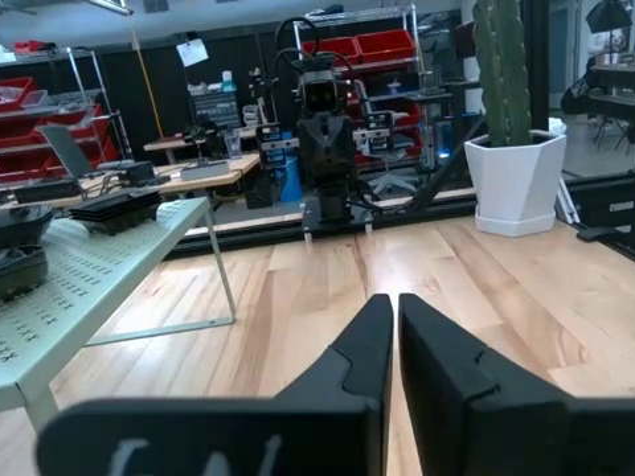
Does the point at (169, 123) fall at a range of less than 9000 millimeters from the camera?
Yes.

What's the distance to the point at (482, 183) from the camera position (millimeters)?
~638 millimeters.

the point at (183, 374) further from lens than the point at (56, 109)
No.

